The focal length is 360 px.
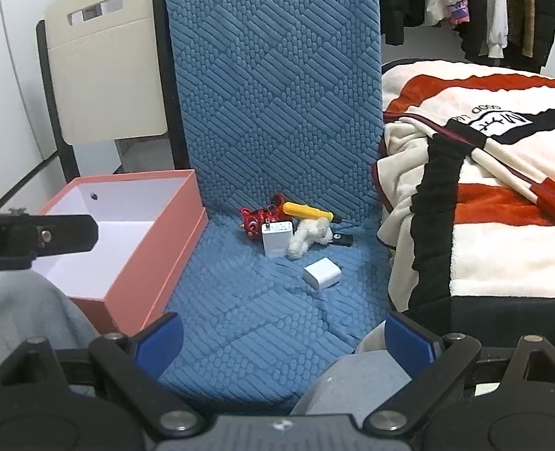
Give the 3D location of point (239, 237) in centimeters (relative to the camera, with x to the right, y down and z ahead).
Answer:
(-7.0, 2.2, 65.7)

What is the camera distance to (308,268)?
0.530 meters

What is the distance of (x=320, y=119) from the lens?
580mm

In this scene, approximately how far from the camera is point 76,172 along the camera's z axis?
0.767 meters

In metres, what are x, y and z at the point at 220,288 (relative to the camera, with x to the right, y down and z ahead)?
(-0.091, 0.099, 0.554)

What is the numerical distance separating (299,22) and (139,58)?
304 millimetres

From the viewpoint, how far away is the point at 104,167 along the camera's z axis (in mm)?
1100

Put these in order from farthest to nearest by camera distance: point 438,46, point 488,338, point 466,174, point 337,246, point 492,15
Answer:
point 438,46 → point 492,15 → point 337,246 → point 466,174 → point 488,338

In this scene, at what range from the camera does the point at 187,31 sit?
1.734ft

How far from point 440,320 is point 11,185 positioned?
918 mm

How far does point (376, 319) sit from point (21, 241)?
44.3 cm

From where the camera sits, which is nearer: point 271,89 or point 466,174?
point 466,174

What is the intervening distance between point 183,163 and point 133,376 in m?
0.638

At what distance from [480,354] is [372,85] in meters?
0.530

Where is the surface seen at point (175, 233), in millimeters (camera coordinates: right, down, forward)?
(-167, 12, 568)

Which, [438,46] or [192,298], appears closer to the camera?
[192,298]

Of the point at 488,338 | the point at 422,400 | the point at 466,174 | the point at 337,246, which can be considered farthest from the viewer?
the point at 337,246

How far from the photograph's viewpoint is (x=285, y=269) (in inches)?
22.59

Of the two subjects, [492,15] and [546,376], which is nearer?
[546,376]

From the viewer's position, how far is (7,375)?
6.2cm

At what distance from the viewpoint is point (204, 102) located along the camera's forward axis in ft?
1.936

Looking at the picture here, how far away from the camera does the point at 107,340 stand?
0.083 meters

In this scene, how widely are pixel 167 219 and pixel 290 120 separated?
10.28 inches
